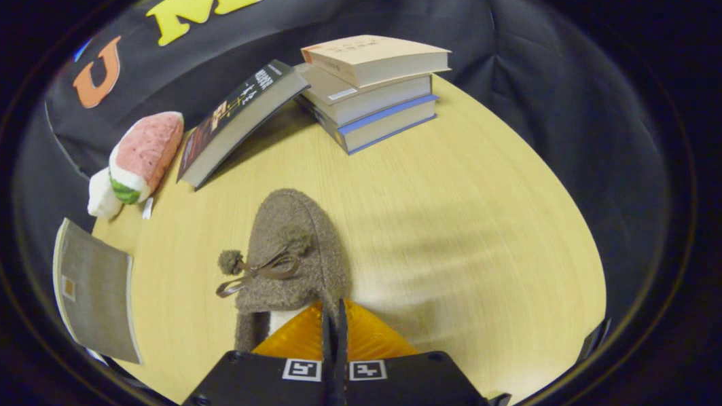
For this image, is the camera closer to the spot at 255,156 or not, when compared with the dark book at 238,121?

no

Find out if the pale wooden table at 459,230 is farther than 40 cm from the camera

no

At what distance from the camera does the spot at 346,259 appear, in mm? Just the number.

198

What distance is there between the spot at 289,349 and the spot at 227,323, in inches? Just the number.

5.8

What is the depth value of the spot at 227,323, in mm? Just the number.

159

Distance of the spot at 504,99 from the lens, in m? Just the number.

0.567

